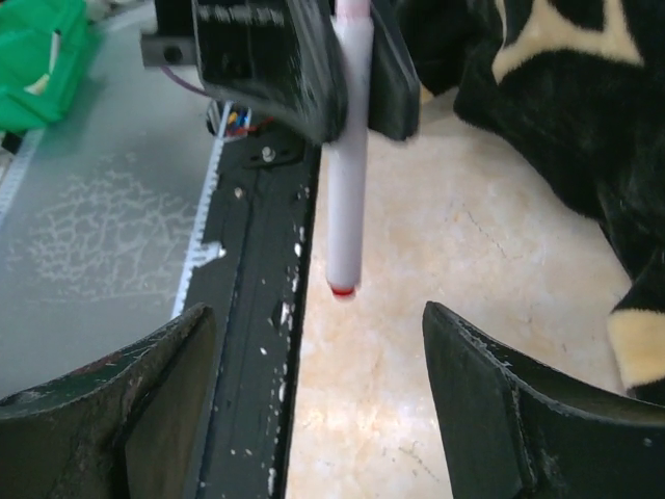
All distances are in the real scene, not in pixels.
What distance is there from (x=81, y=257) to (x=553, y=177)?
0.488 m

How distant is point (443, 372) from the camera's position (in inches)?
4.91

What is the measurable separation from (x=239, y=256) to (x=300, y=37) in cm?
34.1

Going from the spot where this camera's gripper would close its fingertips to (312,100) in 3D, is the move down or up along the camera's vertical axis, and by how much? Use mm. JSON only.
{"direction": "up", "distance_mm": 53}

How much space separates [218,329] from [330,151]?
0.327 meters

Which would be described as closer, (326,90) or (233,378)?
(326,90)

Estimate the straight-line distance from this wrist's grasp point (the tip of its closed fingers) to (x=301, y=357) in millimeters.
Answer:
223

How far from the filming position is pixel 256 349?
378 mm

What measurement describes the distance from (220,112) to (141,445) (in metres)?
0.502

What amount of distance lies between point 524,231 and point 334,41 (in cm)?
28.7

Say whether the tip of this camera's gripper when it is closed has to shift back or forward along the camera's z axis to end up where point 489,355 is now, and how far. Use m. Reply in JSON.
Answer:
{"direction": "back", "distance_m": 0.048}

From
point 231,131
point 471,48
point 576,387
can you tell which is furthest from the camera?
point 231,131

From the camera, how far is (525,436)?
0.243 feet

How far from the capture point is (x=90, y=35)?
2.542 feet

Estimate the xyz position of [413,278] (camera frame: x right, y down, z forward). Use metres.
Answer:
(0.064, 0.023, 0.356)

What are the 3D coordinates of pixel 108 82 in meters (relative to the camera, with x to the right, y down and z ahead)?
(-0.339, -0.253, 0.676)

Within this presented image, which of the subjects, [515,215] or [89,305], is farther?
[89,305]

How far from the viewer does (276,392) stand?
354mm

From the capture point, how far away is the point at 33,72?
0.719m

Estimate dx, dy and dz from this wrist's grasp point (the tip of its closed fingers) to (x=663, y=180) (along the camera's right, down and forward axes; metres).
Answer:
(0.165, -0.055, 0.067)

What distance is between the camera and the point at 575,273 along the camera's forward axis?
31.1cm

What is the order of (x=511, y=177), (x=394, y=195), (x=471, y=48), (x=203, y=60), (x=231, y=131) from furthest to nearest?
(x=231, y=131) > (x=394, y=195) > (x=511, y=177) > (x=471, y=48) > (x=203, y=60)

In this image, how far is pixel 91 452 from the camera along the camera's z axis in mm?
70

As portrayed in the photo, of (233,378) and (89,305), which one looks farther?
(89,305)

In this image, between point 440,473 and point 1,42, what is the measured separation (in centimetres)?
83.9

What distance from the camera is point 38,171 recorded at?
63.3 cm

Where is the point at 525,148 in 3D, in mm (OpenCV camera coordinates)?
(135, -71, 314)
